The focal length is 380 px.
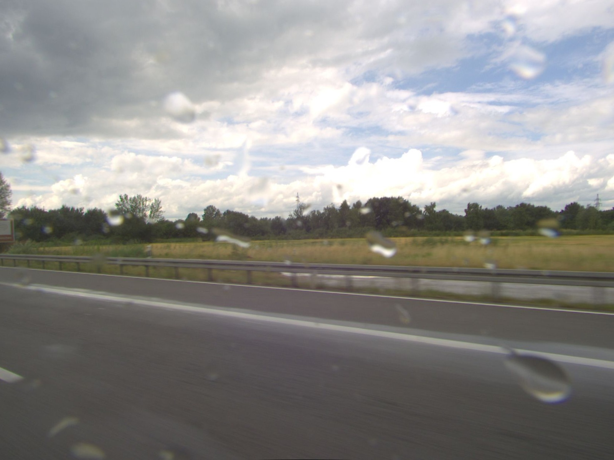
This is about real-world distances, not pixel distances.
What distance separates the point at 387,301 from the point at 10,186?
53.2 m

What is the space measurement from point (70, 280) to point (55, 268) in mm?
7442

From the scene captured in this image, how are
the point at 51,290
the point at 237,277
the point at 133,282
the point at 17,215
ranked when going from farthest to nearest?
the point at 17,215 > the point at 237,277 > the point at 133,282 > the point at 51,290

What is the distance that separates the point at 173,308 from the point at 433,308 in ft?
18.2

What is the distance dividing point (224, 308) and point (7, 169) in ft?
163

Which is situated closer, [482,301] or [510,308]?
[510,308]

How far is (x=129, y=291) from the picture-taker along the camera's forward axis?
35.4 feet

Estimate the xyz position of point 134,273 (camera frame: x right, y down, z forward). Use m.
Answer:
(-7.65, 1.86, 16.58)

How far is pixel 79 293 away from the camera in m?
10.6

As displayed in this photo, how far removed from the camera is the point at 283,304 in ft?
28.0

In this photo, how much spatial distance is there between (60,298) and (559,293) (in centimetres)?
1368

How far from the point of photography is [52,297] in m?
9.56

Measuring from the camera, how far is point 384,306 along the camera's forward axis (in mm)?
8133

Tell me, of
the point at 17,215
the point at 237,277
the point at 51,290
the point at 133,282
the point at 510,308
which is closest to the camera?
the point at 510,308

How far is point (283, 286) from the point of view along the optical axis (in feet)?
38.8

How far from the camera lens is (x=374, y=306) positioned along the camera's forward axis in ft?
27.0

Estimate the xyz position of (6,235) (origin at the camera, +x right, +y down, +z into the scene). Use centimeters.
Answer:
(-3197, 50, 3972)

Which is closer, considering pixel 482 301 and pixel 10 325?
pixel 10 325

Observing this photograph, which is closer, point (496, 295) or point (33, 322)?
point (33, 322)

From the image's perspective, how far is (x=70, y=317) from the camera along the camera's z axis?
23.4ft

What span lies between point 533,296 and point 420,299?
9.91 ft

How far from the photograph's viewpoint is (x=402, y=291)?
10.9m

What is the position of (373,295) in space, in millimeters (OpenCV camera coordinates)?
(1730, 1656, 9864)
